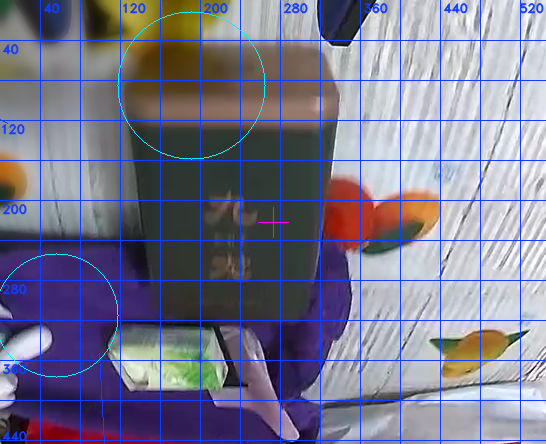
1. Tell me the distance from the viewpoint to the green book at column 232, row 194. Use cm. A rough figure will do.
19 cm
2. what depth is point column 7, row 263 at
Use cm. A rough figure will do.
25 cm
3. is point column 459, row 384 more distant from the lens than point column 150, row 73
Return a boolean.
true
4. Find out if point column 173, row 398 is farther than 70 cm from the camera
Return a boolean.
false
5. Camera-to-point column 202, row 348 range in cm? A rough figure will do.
31 cm
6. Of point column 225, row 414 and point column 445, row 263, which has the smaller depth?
point column 445, row 263
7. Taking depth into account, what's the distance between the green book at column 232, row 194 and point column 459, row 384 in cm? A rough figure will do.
33 cm
